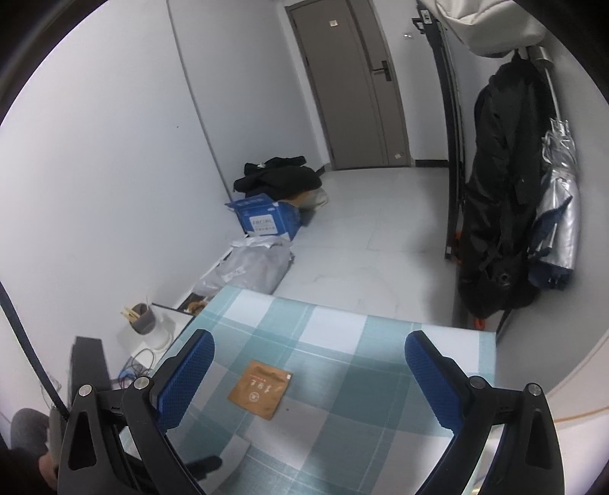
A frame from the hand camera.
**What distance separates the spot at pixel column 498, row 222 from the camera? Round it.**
About 0.25 metres.

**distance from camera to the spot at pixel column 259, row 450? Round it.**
It's roughly 0.18 metres from the lens.

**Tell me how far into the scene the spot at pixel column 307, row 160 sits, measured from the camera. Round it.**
Estimated at 2.07 metres.

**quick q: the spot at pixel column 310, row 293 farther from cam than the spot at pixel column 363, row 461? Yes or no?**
Yes

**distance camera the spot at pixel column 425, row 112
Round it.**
I'd say 1.60 metres.

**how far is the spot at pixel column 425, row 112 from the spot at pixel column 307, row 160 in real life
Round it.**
Around 1.23 metres.

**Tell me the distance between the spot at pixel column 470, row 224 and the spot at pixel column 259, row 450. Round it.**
Around 0.42 metres.

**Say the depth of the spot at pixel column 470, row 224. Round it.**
It's 0.30 metres away.

